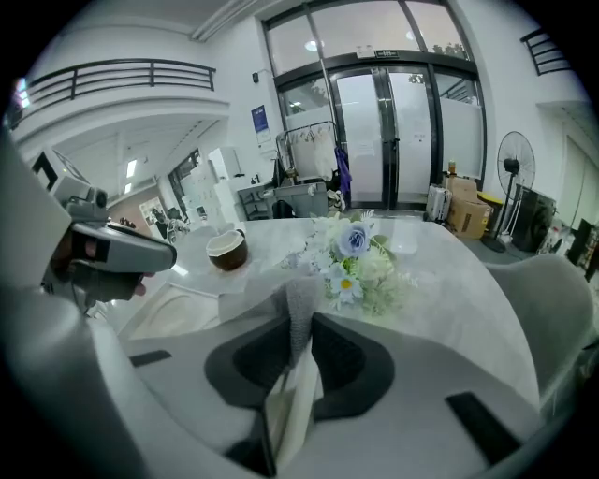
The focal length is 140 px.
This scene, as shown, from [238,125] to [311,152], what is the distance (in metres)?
1.57

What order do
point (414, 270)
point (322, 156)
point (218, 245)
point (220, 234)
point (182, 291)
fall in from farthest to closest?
point (322, 156) → point (220, 234) → point (218, 245) → point (414, 270) → point (182, 291)

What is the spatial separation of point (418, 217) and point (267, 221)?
96.39 inches

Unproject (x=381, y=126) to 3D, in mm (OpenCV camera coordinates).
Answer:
(1223, -1808, 1664)

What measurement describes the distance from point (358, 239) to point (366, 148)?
2.56 metres

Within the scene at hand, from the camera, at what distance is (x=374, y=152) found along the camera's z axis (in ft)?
6.31

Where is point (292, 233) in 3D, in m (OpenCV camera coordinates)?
(-0.032, -0.027, 0.429)

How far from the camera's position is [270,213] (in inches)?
95.28

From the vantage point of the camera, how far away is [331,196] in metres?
2.10

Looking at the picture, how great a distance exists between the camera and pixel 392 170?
76.72 inches

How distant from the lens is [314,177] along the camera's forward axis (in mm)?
2506

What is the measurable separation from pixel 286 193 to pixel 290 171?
46.4 cm

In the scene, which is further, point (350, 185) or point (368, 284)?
point (350, 185)

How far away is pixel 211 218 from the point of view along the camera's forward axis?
10.539ft

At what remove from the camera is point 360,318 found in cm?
17.0

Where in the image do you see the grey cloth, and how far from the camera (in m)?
(300, 314), 0.094 m

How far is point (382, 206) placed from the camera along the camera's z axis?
7.663 feet

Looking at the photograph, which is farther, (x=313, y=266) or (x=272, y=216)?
(x=272, y=216)
